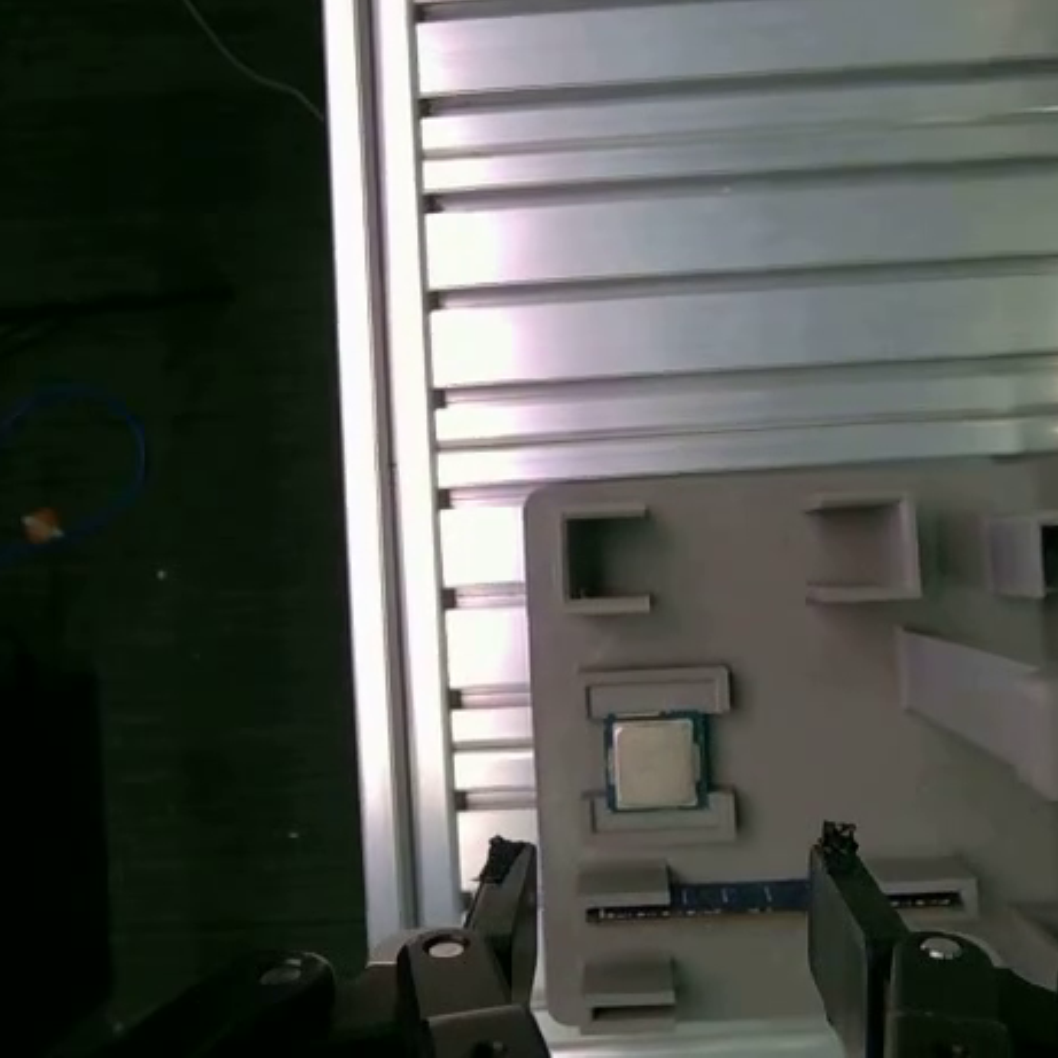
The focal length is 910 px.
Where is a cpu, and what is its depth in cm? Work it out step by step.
Pixel: (650, 760)
Edges: (607, 764), (708, 760)
Span in pixels = √((708 - 607)² + (764 - 760)²) = 101 px
Real span ≈ 3.8 cm
Depth = focal length × real span / span in pixels = 910 × 3.8 / 101 = 34.2 cm
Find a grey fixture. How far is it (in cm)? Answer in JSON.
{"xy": [806, 691], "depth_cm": 35.1}
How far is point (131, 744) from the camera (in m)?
1.21
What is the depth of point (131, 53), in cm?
125.0
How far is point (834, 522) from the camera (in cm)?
35.3
